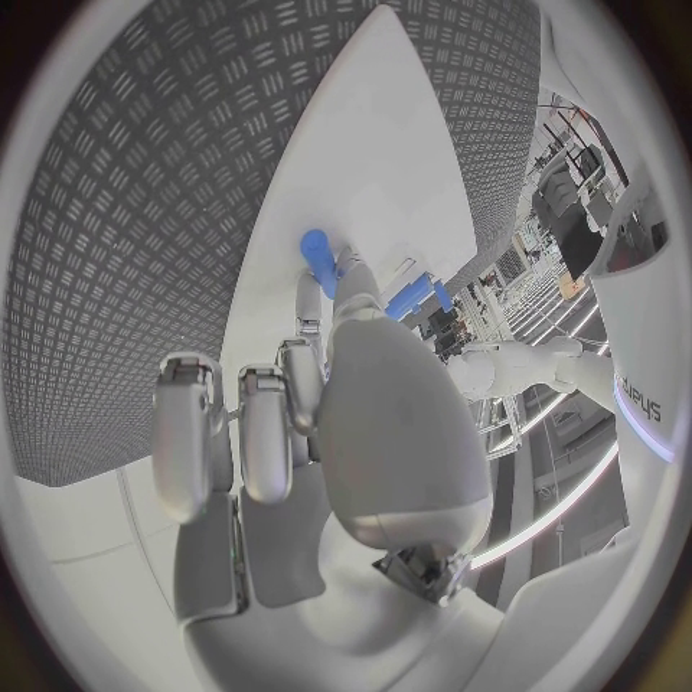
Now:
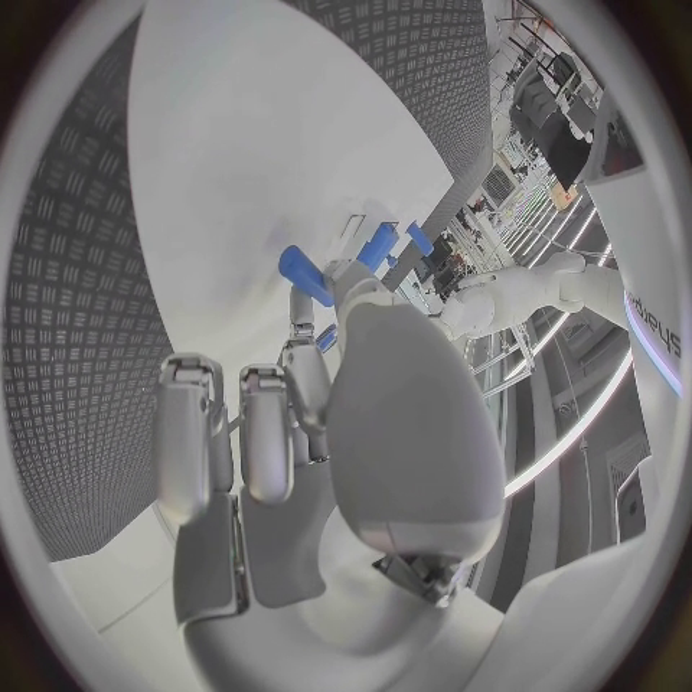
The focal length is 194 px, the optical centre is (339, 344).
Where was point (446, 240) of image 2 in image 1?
[453, 305]
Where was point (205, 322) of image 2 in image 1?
[272, 296]
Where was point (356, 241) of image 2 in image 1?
[402, 279]
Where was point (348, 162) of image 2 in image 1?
[420, 213]
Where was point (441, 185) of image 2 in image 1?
[469, 249]
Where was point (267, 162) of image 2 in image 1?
[379, 188]
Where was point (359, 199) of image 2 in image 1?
[414, 245]
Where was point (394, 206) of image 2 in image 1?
[431, 259]
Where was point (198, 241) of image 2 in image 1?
[310, 220]
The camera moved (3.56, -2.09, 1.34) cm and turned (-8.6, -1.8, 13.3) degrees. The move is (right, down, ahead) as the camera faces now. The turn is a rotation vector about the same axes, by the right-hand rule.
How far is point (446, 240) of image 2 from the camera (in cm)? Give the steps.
Match in image 1: (453, 305)
Lens distortion: too large to triangulate
Estimated depth: about 155.4 cm
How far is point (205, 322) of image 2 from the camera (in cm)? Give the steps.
Match in image 1: (272, 296)
Lens distortion: too large to triangulate
Estimated depth: about 10.1 cm
